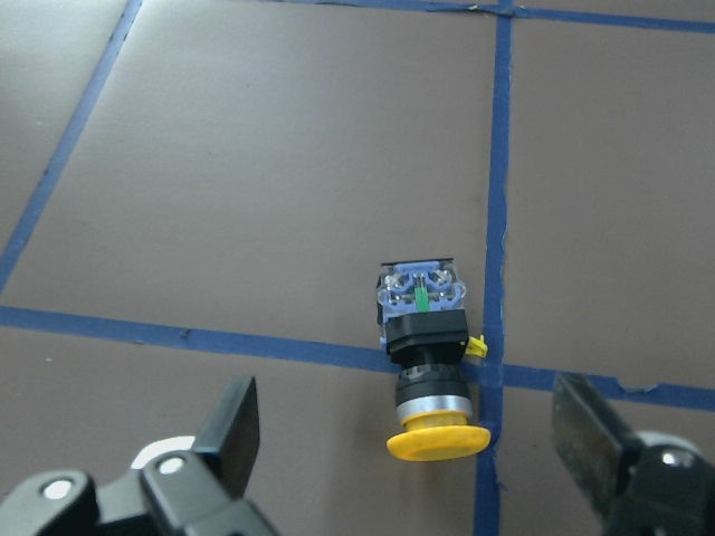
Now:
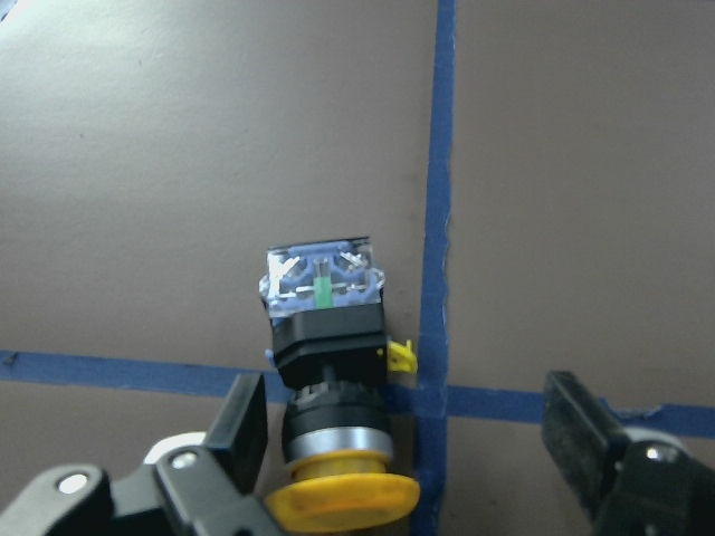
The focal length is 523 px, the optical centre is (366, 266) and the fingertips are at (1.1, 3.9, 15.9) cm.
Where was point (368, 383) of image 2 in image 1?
[453, 364]
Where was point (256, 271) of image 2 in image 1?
[360, 273]
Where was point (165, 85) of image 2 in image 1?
[271, 109]
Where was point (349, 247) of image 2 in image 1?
[438, 265]
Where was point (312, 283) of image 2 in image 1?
[413, 291]
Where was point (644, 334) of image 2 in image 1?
[649, 330]
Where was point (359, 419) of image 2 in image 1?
[451, 390]
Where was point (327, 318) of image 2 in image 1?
[427, 320]
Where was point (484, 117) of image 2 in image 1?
[534, 146]
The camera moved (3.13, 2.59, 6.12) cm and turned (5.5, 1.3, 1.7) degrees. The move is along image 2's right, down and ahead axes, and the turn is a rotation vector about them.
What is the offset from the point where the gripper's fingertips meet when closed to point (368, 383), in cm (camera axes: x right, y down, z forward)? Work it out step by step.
Same point in image 1: (453, 364)
Lens distortion: small
With the camera's turn undone = (453, 364) rotated by (-5.5, -1.3, -1.7) degrees = (446, 414)
Disparity in x = 446 - 368 = 78 px
Pixels from centre = 446 - 366 = 80 px
Depth = (focal length × move right - pixels from centre × move ahead) / disparity = (523 × 3.13 - 80 × 6.12) / 78 = (1636.99 - 489.6) / 78 = 1147.39 / 78 = 14.7 cm
Right of the camera = (x - centre x) × depth / focal length = (368 - 366) × 14.7 / 523 = 0.1 cm
Down from the camera = (y - centre y) × depth / focal length = (383 - 266) × 14.7 / 523 = 3.3 cm
Offset = (right, down, depth) - fingertips = (0.1, 3.3, 14.7) - (1.1, 3.9, 15.9) = (-1.0, -0.6, -1.2) cm
If I closed now, would that point be between the fingertips? yes
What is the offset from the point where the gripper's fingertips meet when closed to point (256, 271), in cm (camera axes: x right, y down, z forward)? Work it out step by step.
Same point in image 1: (360, 273)
Lens distortion: small
With the camera's turn undone = (360, 273) rotated by (-5.5, -1.3, -1.7) degrees = (349, 324)
Disparity in x = 349 - 256 = 93 px
Pixels from centre = 349 - 366 = -17 px
Depth = (focal length × move right - pixels from centre × move ahead) / disparity = (523 × 3.13 - (-17) × 6.12) / 93 = (1636.99 - (-104.04)) / 93 = 1741.03 / 93 = 18.7 cm
Right of the camera = (x - centre x) × depth / focal length = (256 - 366) × 18.7 / 523 = -3.9 cm
Down from the camera = (y - centre y) × depth / focal length = (271 - 266) × 18.7 / 523 = 0.2 cm
Offset = (right, down, depth) - fingertips = (-3.9, 0.2, 18.7) - (1.1, 3.9, 15.9) = (-5.0, -3.7, 2.8) cm
If I closed now, would that point be between the fingertips? no
